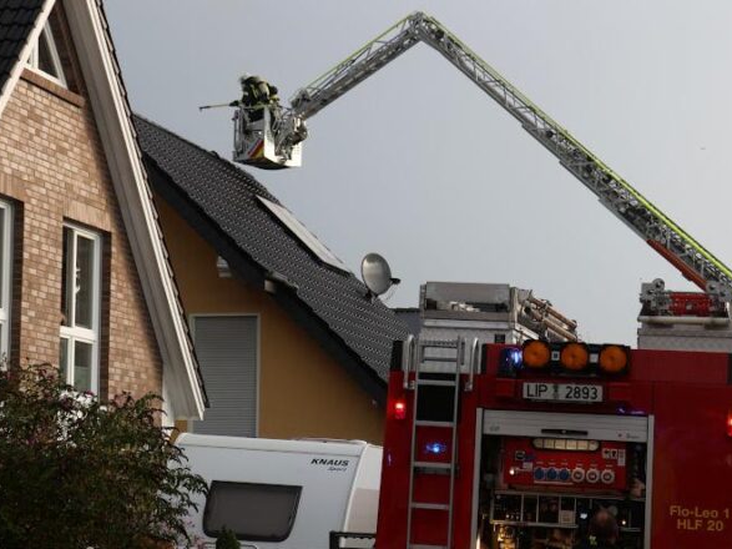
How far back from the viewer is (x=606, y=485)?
1347cm

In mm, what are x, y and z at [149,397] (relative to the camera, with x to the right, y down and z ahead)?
(-1483, 839, 12619)

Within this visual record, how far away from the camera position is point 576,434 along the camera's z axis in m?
13.5

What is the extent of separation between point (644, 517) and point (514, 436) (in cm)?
112

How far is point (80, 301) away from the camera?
19347 millimetres

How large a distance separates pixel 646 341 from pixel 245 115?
2180 centimetres

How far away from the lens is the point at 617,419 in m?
13.5

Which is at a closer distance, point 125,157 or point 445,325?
point 445,325

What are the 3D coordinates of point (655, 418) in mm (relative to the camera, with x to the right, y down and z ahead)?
(2100, 1045, 13360)

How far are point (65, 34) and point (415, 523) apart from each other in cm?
727

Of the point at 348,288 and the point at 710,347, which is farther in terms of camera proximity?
the point at 348,288

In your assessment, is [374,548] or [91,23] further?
[91,23]

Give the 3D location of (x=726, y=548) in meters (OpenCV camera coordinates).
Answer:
(2.56, 1.94, 13.05)

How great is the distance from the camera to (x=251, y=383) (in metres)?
27.3

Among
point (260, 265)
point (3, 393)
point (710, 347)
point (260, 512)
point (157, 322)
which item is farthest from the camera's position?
point (260, 265)

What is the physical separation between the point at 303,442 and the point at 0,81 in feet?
15.4

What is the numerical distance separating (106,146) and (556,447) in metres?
7.45

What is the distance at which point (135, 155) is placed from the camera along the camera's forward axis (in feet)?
63.7

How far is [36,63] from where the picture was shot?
59.5ft

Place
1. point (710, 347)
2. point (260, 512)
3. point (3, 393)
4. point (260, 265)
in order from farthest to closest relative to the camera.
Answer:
1. point (260, 265)
2. point (260, 512)
3. point (710, 347)
4. point (3, 393)

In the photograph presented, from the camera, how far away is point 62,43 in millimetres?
18504

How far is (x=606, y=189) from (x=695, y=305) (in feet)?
84.0

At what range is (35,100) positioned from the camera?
698 inches
